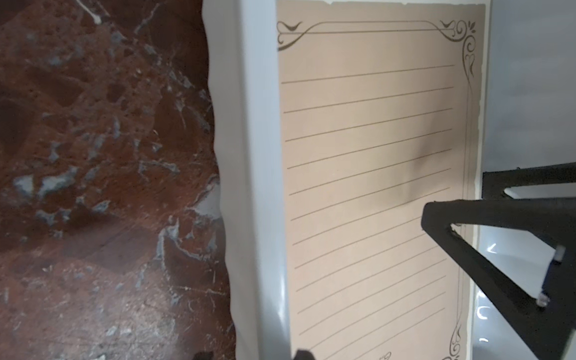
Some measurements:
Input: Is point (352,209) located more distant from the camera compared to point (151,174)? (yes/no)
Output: Yes
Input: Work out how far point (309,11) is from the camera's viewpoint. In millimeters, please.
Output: Approx. 149 mm
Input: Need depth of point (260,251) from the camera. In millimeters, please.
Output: Approx. 77 mm
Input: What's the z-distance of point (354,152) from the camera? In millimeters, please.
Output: Approx. 177 mm
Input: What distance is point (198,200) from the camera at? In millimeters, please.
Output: Approx. 141 mm
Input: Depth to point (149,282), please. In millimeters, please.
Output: Approx. 135 mm
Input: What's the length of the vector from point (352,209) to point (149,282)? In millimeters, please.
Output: Approx. 107 mm
